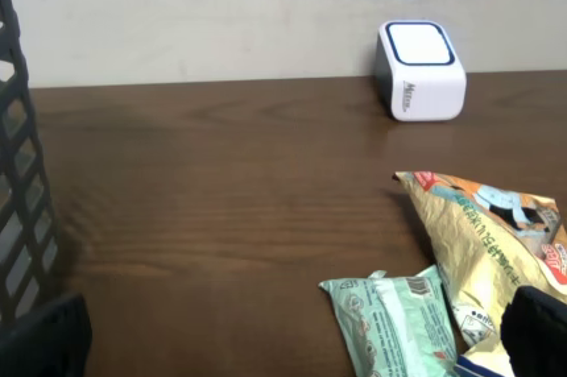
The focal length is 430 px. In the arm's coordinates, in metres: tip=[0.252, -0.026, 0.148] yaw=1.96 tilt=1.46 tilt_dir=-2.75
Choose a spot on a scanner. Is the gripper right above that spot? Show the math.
Scanner: pixel (421, 71)
Where the gripper would land: below the picture
Gap right in the picture ~ 0.140 m
Gap up in the picture ~ 0.389 m
Picture right, in the arm's axes = (cos(yaw), sin(yaw)) = (cos(1.96), sin(1.96)) = (-0.379, 0.925)
Picture up, in the arm's axes = (-sin(yaw), cos(yaw)) = (-0.925, -0.379)
Move = gap right * picture right + gap up * picture up = 0.140 * (-0.379, 0.925) + 0.389 * (-0.925, -0.379) = (-0.413, -0.018) m
Goal = tip + move = (0.252, -0.026) + (-0.413, -0.018) = (-0.161, -0.044) m
Distance to move = sqrt((-0.413)**2 + (-0.018)**2) = 0.413 m
Lined up (within 0.02 m)? 0.413 >= 0.02, so no
